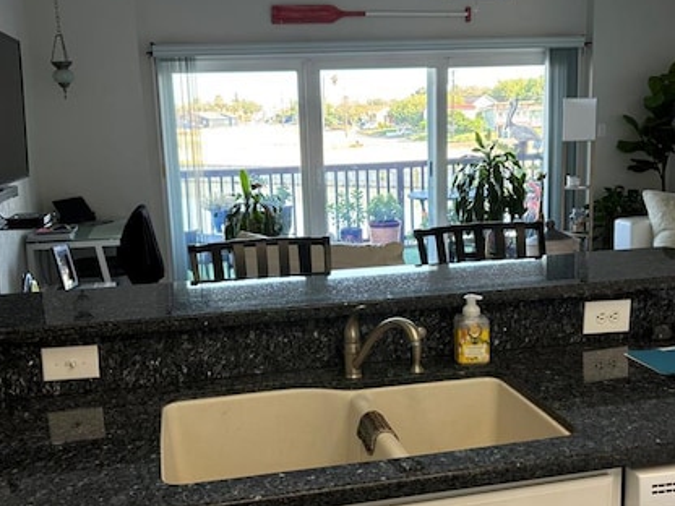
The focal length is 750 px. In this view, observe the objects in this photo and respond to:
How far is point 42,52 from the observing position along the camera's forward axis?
5394 mm

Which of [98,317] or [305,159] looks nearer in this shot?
[98,317]

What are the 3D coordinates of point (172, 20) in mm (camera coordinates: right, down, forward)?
(-1238, -1749, 5656)

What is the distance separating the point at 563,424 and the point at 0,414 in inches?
43.3

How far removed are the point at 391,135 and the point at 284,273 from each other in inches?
153

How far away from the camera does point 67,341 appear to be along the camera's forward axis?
157cm

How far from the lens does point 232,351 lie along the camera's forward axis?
65.6 inches

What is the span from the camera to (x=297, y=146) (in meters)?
6.08

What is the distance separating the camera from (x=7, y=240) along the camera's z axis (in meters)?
4.35

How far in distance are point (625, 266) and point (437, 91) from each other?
4.45 metres

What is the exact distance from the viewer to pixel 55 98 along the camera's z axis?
5439 mm

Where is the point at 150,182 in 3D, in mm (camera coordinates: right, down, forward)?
(-1429, -537, 5720)

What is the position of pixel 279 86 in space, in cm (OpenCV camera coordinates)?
(-46, -132, 599)

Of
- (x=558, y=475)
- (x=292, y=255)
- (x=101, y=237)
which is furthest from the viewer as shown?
(x=101, y=237)

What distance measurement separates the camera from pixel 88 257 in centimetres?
520

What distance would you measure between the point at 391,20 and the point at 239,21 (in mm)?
1201

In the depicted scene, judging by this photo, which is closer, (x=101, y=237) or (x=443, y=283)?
(x=443, y=283)

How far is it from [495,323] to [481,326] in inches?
4.2

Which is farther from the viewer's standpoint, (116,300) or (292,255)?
(292,255)

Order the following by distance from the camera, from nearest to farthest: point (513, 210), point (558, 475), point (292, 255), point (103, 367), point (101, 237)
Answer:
point (558, 475)
point (103, 367)
point (292, 255)
point (101, 237)
point (513, 210)

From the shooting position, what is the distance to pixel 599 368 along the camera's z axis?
165 cm

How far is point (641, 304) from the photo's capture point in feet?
6.06

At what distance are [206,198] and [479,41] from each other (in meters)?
2.53
